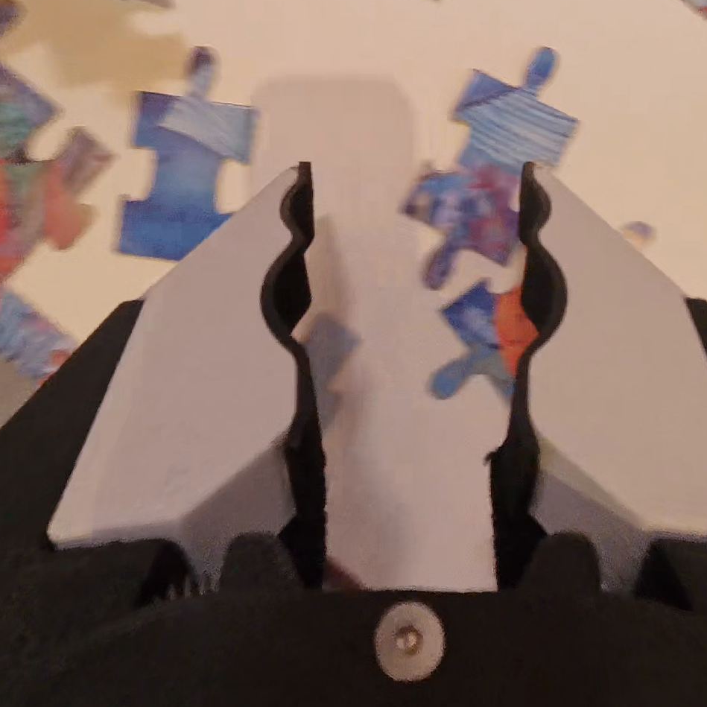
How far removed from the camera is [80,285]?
0.585 ft

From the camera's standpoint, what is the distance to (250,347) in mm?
86

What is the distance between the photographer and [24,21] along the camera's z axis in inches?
6.59

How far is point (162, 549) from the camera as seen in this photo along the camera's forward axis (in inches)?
2.68
